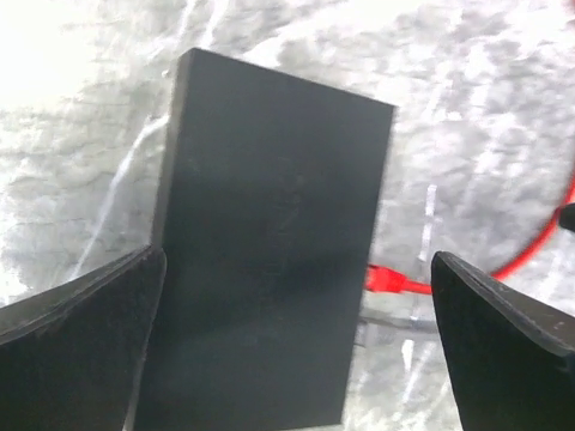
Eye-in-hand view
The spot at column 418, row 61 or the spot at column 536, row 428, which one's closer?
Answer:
The spot at column 536, row 428
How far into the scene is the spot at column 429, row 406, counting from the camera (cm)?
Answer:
Approximately 28.9 centimeters
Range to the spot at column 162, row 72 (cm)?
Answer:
Approximately 19.9 centimeters
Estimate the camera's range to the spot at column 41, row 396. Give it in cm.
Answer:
Approximately 8.8 centimeters
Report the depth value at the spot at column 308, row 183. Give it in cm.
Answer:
Approximately 20.6 centimeters
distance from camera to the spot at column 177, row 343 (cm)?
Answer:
Approximately 19.1 centimeters
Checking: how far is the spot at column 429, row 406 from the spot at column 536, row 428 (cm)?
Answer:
Approximately 23.3 centimeters
